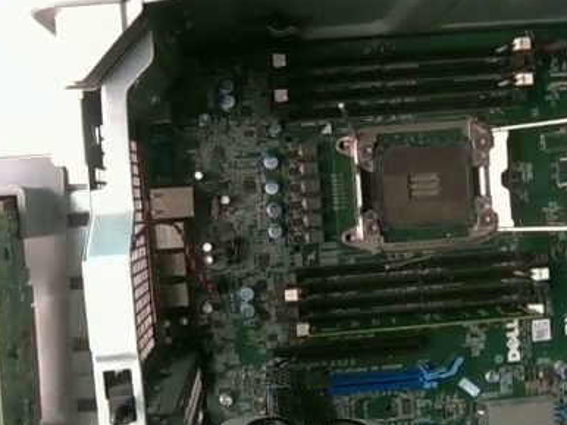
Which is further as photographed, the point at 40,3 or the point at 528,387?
the point at 528,387

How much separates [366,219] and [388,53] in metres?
0.10

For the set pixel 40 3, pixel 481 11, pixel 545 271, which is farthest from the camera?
pixel 545 271

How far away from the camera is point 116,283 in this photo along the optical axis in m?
0.20

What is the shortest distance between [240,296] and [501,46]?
8.55 inches

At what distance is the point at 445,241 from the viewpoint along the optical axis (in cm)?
35.4

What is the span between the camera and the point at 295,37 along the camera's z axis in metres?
0.34

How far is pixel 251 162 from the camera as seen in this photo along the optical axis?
0.35 m

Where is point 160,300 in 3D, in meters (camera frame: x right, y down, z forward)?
(-0.071, 0.051, 0.332)

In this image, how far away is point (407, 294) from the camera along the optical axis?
1.158 feet

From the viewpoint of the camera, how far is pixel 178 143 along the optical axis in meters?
0.35

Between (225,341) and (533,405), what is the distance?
0.19m

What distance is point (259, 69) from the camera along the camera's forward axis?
0.35 meters

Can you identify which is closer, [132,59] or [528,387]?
[132,59]

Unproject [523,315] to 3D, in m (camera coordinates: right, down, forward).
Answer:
(0.142, 0.061, 0.347)

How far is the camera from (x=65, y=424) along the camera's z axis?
14.31 inches

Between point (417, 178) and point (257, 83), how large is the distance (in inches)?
4.43

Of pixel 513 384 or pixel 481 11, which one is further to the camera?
pixel 513 384

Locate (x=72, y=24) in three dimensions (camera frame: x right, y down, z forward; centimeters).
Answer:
(-7.4, -6.6, 19.9)

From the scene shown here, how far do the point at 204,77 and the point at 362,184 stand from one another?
11.4 cm

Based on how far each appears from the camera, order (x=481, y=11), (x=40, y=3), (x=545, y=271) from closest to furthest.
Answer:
1. (x=40, y=3)
2. (x=481, y=11)
3. (x=545, y=271)

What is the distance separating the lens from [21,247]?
0.33 meters

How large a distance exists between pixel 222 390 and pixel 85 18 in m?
0.24
